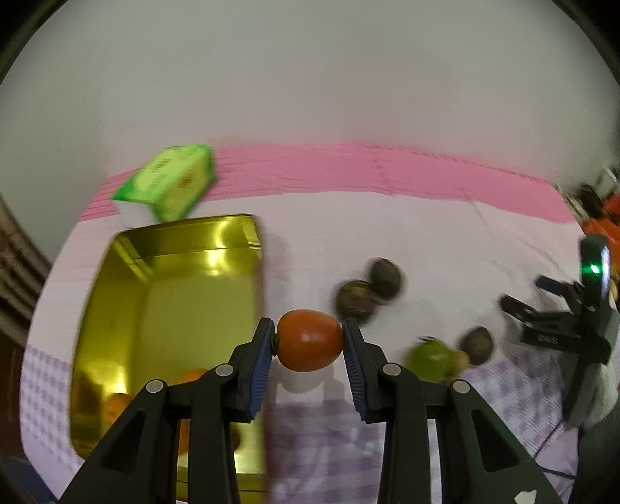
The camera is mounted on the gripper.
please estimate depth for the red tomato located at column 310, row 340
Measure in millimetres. 103
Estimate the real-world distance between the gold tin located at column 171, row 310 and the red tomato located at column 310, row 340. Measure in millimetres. 171
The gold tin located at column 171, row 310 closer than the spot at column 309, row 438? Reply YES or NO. NO
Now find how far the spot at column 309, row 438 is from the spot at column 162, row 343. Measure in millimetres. 154
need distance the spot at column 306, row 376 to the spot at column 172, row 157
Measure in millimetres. 311
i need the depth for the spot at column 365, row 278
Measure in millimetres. 232
